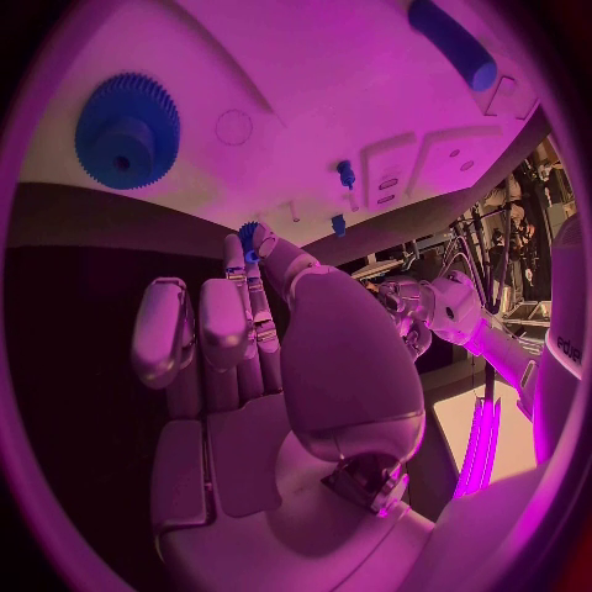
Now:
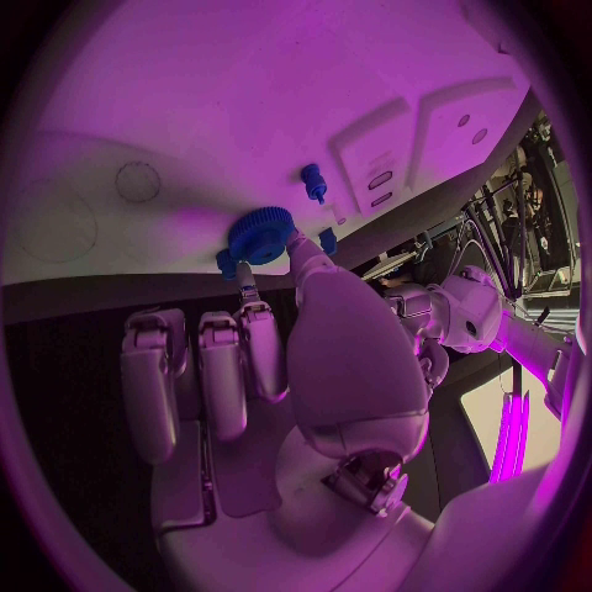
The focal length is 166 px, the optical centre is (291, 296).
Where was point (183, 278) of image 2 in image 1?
[212, 232]
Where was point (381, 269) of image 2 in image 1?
[370, 271]
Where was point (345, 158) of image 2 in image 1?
[370, 163]
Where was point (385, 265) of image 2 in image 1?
[374, 268]
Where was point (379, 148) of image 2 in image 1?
[393, 161]
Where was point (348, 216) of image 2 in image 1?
[360, 206]
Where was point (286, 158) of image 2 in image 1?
[333, 152]
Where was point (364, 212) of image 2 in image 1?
[370, 207]
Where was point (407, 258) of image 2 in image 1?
[395, 265]
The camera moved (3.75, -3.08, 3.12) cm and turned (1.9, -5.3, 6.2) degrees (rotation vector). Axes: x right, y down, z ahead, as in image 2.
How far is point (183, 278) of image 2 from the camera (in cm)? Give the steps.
In image 1: (212, 232)
Lens distortion: too large to triangulate
Depth by eye ≈ 16.7 cm
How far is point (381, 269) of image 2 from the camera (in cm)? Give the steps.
In image 1: (370, 271)
Lens distortion: too large to triangulate
Depth by eye ≈ 139.1 cm
